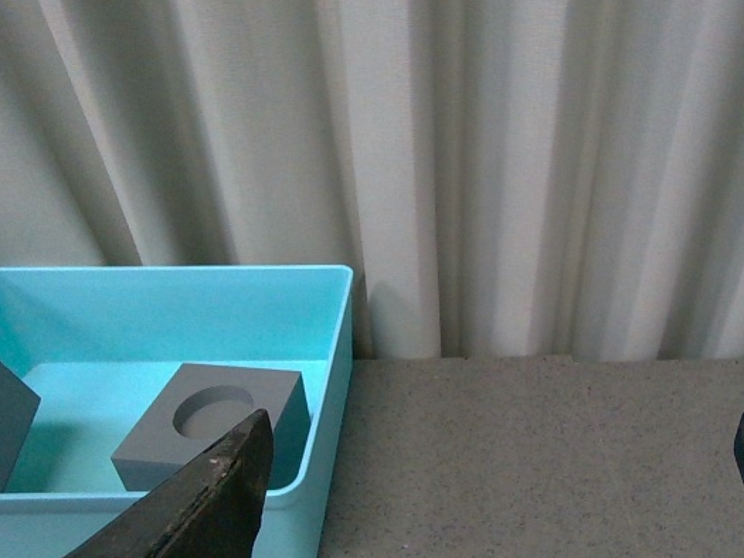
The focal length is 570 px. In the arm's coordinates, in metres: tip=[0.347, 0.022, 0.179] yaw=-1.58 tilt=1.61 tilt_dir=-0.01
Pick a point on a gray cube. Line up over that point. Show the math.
Gray cube: pixel (206, 398)
Where the gripper would land: below the image
Gap right in the image ≈ -0.181 m
Gap up in the image ≈ 0.232 m
Image right, in the arm's axes = (cos(yaw), sin(yaw)) = (cos(-1.58), sin(-1.58)) = (-0.009, -1.000)
Image up, in the arm's axes = (-sin(yaw), cos(yaw)) = (1.000, -0.009)
Move = gap right × image right + gap up × image up = -0.181 × (-0.009, -1.000) + 0.232 × (1.000, -0.009) = (0.234, 0.179) m
Goal = tip + move = (0.347, 0.022) + (0.234, 0.179) = (0.581, 0.201) m
Length of the move = √(0.234² + 0.179²) = 0.295 m
Lined up already (within 0.02 m)? 0.295 ≥ 0.02, so no
